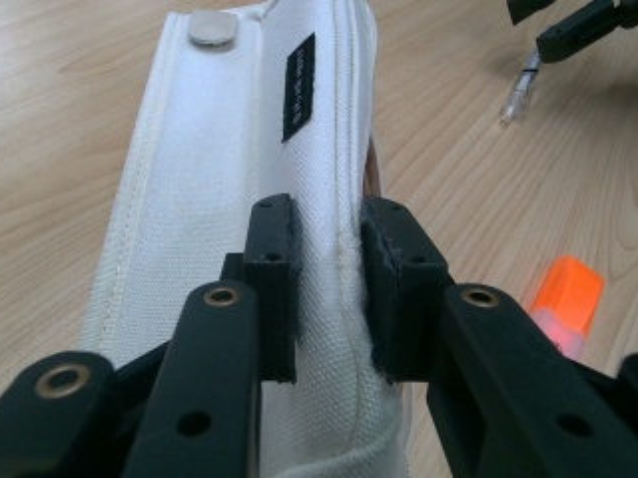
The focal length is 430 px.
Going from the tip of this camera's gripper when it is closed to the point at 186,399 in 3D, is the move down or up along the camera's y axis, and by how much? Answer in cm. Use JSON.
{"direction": "down", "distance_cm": 1.8}

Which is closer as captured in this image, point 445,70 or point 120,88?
point 120,88

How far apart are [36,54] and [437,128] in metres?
0.23

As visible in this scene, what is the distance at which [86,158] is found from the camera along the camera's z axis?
0.640ft

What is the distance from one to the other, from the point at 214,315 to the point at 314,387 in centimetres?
3.6

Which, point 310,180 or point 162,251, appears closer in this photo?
point 310,180

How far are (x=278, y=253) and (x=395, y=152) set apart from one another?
0.18m

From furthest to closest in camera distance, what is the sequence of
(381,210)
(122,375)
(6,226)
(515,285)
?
(515,285)
(6,226)
(381,210)
(122,375)

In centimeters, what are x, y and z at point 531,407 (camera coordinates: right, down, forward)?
(2.6, 2.1, 5.4)

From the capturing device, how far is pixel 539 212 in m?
0.25

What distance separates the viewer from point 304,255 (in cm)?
10.8

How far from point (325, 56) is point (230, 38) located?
101 millimetres

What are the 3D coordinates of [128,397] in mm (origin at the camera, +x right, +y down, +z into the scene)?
(-29, 24, 64)

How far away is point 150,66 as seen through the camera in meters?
0.24

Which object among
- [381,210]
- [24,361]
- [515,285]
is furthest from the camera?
[515,285]

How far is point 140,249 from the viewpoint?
172 mm

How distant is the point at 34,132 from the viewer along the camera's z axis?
0.642 feet

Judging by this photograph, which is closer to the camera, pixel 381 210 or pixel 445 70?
pixel 381 210

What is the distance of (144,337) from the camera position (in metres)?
0.15

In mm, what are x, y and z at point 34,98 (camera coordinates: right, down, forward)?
(-140, -69, 205)

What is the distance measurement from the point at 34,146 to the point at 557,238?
0.27 m

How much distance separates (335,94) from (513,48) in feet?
0.87

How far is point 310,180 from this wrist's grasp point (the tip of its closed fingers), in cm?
2.3

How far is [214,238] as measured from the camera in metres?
0.18

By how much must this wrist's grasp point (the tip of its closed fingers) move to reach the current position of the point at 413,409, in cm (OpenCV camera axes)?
(3.2, 6.5, 6.0)

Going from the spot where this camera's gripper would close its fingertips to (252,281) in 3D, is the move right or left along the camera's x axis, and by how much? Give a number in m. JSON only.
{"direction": "left", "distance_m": 0.018}

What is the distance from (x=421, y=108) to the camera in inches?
10.77
